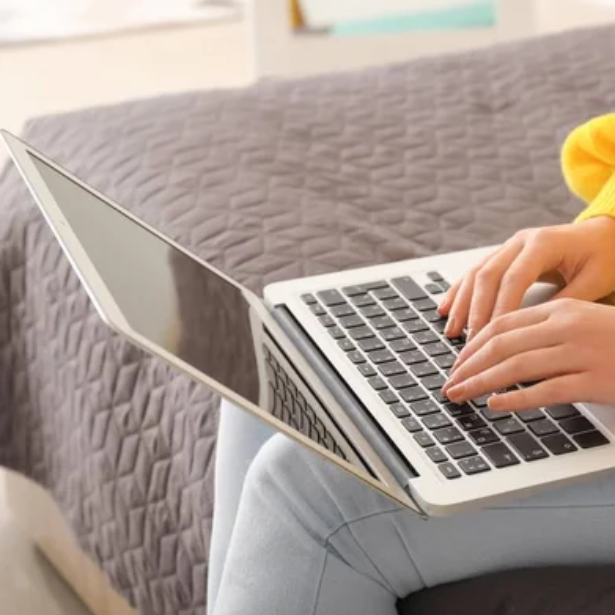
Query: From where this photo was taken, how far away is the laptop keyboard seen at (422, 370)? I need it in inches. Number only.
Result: 56.0
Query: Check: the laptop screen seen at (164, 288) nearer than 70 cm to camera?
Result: No.
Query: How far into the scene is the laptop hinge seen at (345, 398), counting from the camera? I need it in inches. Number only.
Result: 55.2
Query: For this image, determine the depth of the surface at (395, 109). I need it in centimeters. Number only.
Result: 204.5
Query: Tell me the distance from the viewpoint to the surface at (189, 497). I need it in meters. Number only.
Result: 1.618
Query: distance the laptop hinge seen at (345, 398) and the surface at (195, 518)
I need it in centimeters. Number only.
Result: 24.9
